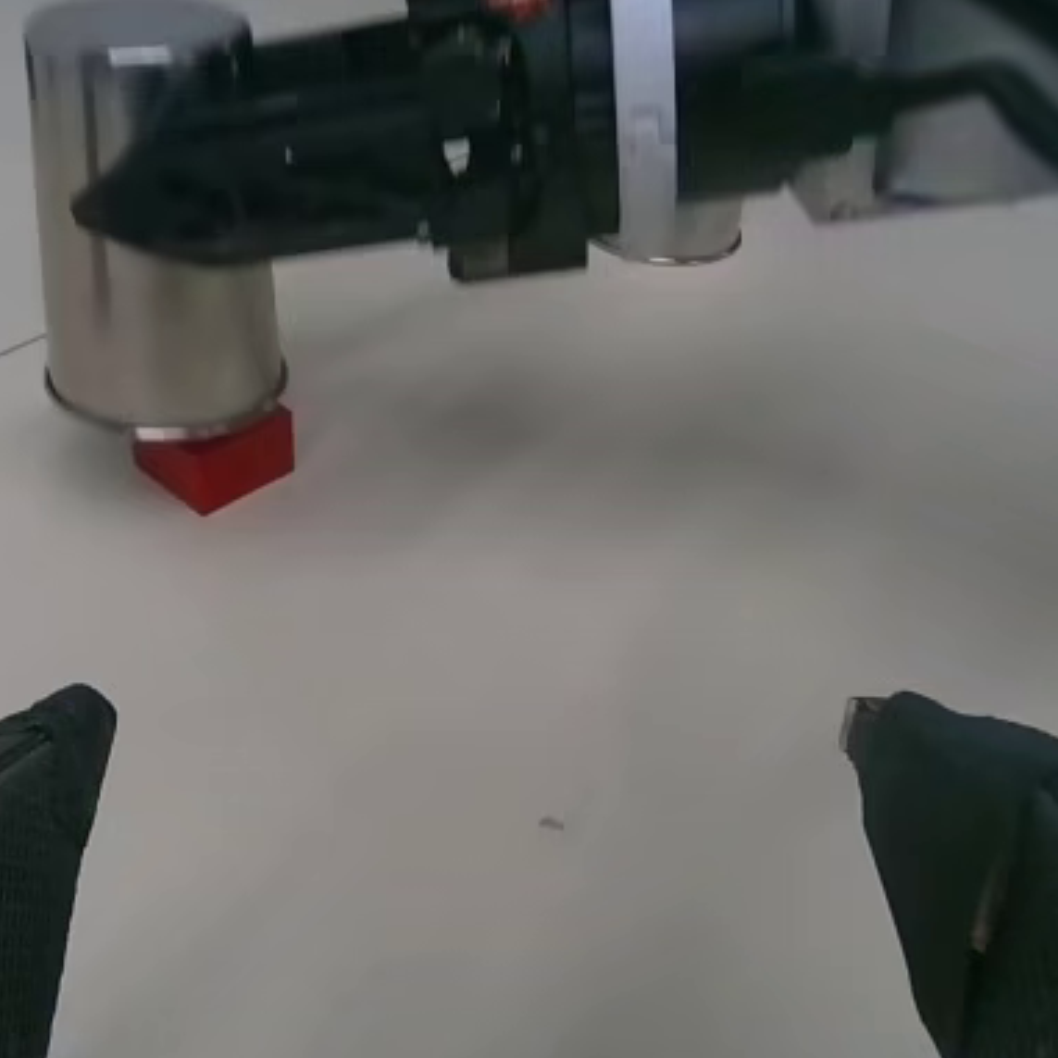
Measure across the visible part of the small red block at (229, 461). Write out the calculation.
Real size ≈ 3.9 cm
Edge pixels: (148, 477), (292, 449)
Apparent size = √((292 - 148)² + (477 - 449)²) = 147 px
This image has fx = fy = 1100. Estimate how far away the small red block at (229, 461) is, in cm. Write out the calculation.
Depth = focal length · real size / apparent size = 1100 · 3.9 / 147 = 29.2 cm
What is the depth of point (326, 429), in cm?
31.0
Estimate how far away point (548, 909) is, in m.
0.193
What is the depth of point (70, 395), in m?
0.268
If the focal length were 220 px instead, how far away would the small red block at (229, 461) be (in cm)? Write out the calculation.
Depth = focal length · real size / apparent size = 220 · 3.9 / 147 = 5.8 cm
